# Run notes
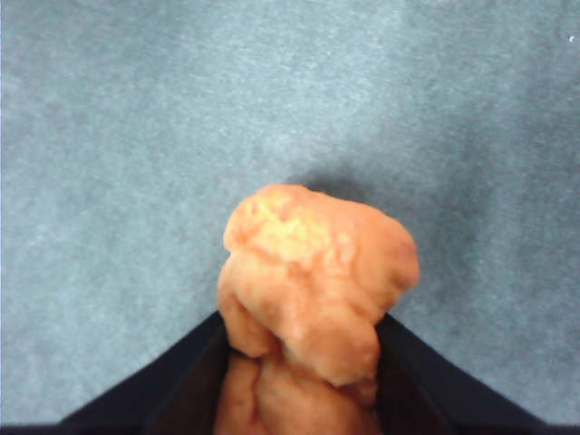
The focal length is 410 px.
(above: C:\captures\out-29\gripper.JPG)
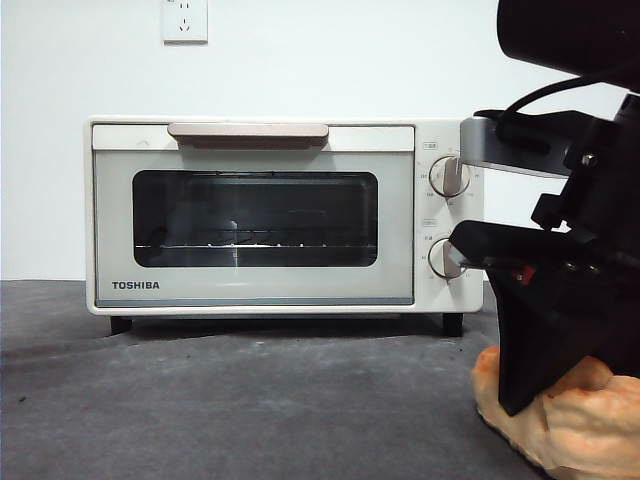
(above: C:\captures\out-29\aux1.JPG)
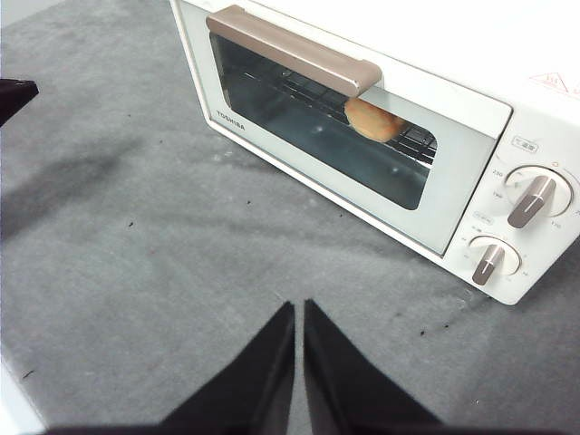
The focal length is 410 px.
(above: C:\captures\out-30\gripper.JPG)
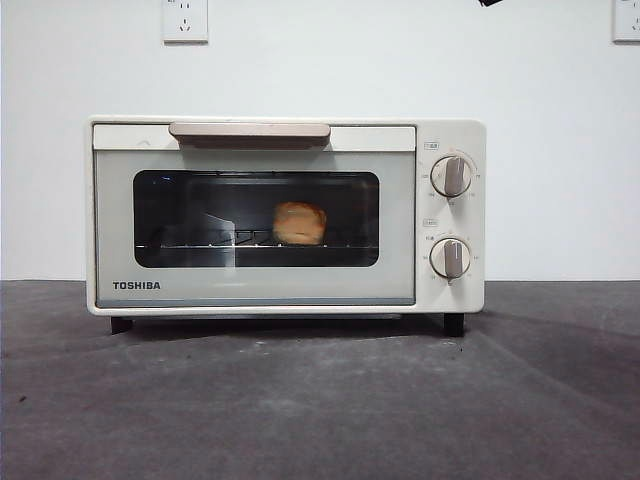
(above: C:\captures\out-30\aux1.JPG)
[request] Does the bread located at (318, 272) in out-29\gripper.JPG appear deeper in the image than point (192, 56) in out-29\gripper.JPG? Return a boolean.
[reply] False
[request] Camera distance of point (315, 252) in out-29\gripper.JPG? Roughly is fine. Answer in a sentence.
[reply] The distance from the camera to point (315, 252) in out-29\gripper.JPG is 94 mm.
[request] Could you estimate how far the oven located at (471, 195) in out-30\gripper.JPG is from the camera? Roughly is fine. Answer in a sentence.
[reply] From the lens, the oven located at (471, 195) in out-30\gripper.JPG is about 278 mm away.
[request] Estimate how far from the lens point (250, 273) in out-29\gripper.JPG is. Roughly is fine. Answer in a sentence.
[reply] The distance from the camera to point (250, 273) in out-29\gripper.JPG is 94 mm.
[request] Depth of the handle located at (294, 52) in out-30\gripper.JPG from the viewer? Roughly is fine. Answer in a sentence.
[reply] The distance from the camera to the handle located at (294, 52) in out-30\gripper.JPG comes out to 265 mm.
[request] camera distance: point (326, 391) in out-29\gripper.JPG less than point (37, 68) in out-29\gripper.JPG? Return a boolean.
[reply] True
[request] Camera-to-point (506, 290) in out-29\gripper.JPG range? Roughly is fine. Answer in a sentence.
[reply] Point (506, 290) in out-29\gripper.JPG appears at a camera distance of 131 mm.
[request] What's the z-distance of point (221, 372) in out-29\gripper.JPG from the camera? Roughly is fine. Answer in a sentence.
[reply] Along the camera's viewing axis, point (221, 372) in out-29\gripper.JPG is 103 mm out.
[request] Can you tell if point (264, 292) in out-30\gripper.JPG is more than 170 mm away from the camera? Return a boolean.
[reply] True
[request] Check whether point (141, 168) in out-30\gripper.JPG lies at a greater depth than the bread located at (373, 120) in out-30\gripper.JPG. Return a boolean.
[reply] True
